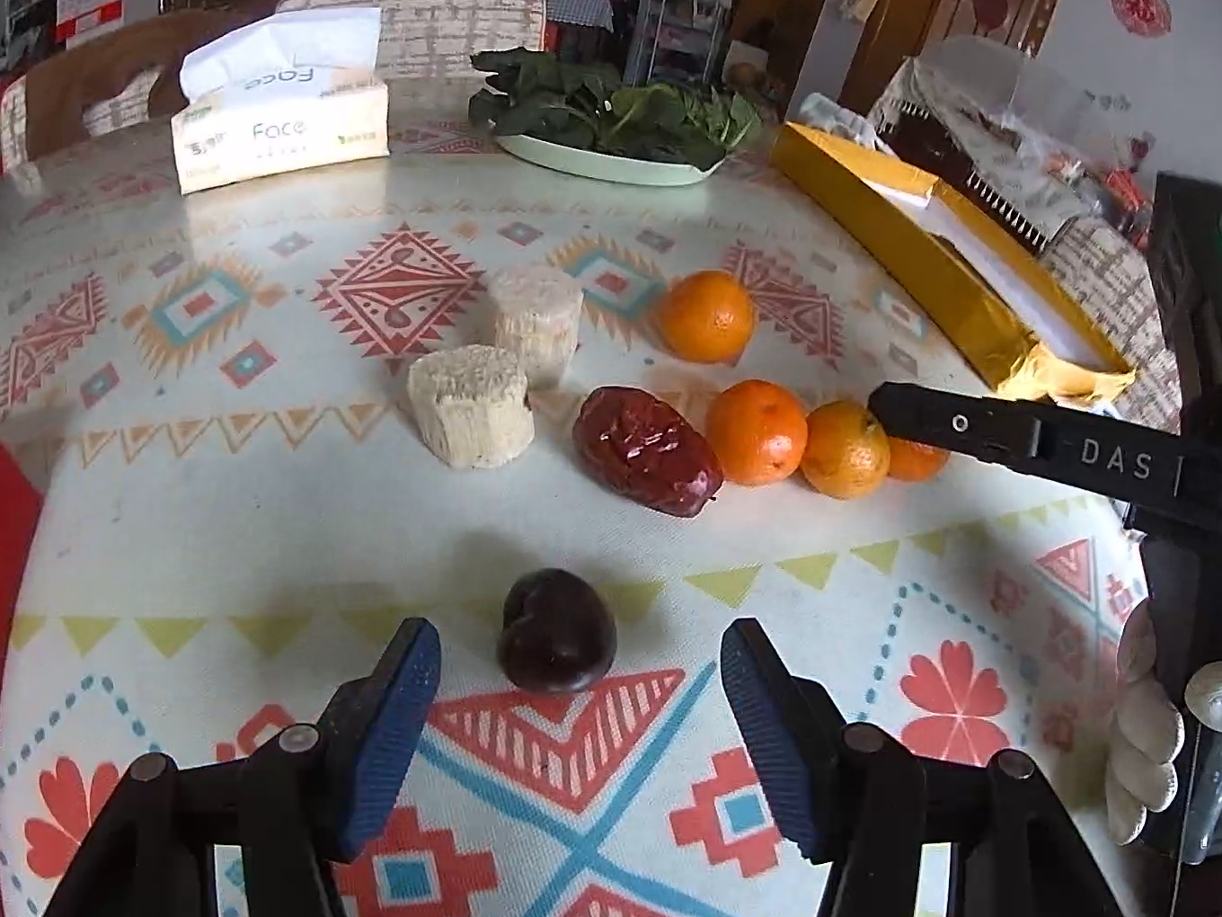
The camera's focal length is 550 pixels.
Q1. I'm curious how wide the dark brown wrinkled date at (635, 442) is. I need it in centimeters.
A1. 3

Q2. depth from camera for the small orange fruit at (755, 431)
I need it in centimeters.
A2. 16

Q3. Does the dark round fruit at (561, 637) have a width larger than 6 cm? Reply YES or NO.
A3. NO

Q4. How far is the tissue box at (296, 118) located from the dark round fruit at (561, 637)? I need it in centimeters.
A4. 33

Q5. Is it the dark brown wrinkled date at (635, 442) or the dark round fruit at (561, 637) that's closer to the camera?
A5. dark round fruit

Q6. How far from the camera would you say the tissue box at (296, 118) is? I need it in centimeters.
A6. 24

